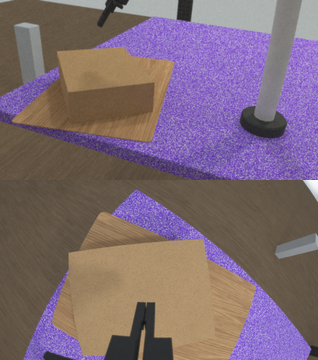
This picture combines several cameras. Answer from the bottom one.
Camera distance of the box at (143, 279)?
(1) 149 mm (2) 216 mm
(2)
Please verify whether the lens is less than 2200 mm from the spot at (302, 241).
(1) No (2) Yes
(2)
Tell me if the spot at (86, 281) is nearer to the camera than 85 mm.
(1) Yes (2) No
(2)
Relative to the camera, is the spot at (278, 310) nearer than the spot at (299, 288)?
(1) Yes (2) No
(1)
